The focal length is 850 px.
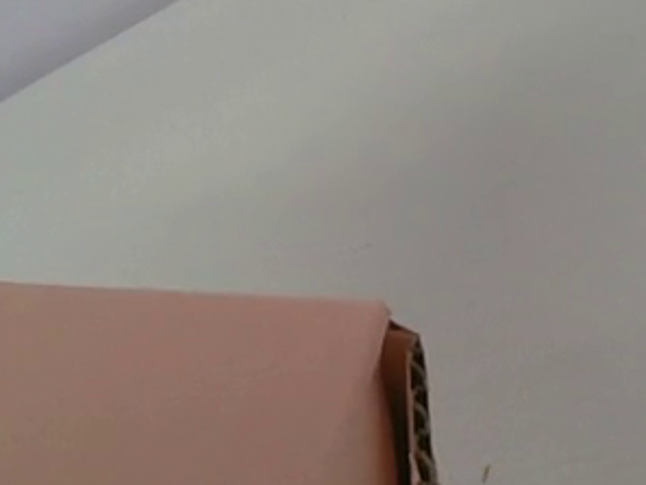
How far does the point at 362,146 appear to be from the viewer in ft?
1.096

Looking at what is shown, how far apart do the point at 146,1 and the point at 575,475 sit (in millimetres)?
364

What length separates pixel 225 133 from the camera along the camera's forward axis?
1.275ft

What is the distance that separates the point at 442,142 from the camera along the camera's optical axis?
310 mm

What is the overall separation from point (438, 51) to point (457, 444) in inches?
6.45

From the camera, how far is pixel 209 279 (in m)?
0.344

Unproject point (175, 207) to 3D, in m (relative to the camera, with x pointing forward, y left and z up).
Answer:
(0.382, 0.064, 0.015)

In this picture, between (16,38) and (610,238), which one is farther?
(16,38)

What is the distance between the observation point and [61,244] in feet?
1.368

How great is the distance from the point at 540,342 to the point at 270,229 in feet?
0.426

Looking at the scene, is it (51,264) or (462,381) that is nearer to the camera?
(462,381)

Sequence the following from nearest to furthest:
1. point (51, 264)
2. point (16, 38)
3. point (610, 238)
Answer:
point (610, 238)
point (51, 264)
point (16, 38)

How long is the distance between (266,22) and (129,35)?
107mm

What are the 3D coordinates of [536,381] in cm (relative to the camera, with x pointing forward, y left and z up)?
(24.1, -6.2, -4.0)

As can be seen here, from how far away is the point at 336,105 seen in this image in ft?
1.165

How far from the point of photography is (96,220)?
0.411 meters

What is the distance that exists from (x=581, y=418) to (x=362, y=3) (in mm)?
224

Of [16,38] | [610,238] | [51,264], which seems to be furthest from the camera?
[16,38]

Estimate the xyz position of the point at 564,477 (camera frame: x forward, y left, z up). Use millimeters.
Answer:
(222, -65, -63)

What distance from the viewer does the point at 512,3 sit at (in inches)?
12.87

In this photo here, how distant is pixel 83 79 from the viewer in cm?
49.0

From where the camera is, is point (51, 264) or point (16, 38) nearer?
point (51, 264)

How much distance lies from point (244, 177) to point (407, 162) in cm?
8.1
